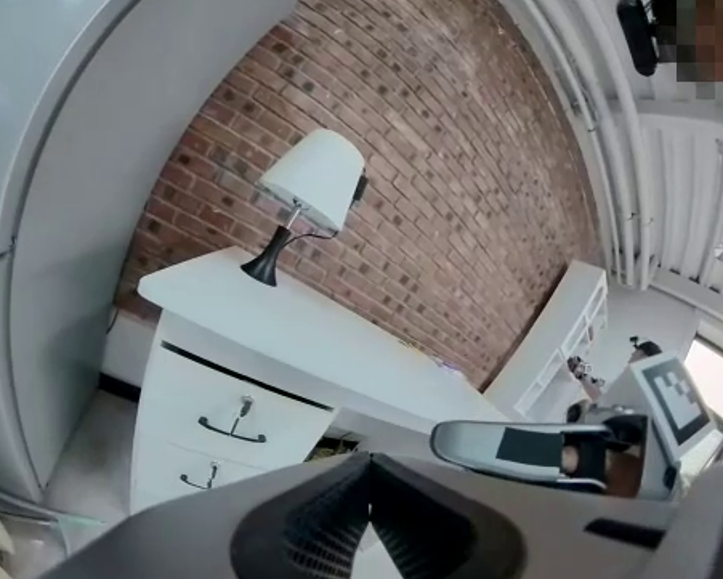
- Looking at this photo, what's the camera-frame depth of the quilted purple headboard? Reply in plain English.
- The camera can't see the quilted purple headboard from here.
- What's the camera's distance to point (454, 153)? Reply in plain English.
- I'd estimate 1.004 metres.
